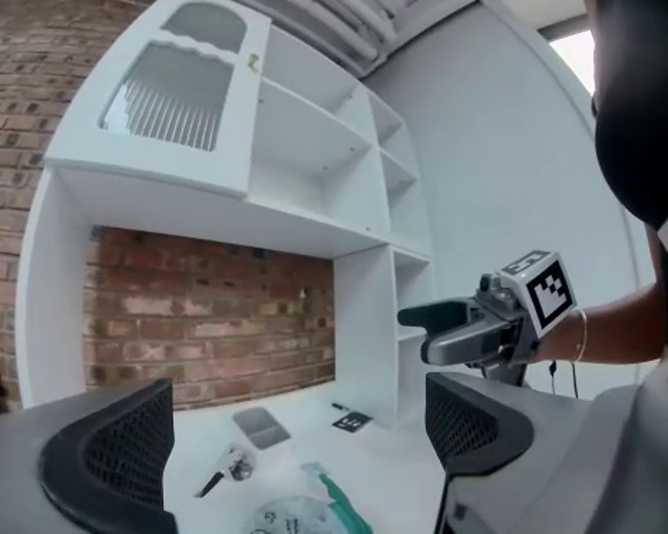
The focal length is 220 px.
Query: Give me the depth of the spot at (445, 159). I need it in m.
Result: ~0.914 meters
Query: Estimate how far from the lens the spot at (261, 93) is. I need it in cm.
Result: ~41.8 centimeters
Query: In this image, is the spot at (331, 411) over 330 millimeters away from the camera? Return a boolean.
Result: true
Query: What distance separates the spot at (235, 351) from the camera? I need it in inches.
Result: ~21.9 inches
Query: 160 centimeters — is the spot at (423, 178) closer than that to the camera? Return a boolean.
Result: true
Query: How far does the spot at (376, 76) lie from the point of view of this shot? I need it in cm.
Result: ~124.8 centimeters
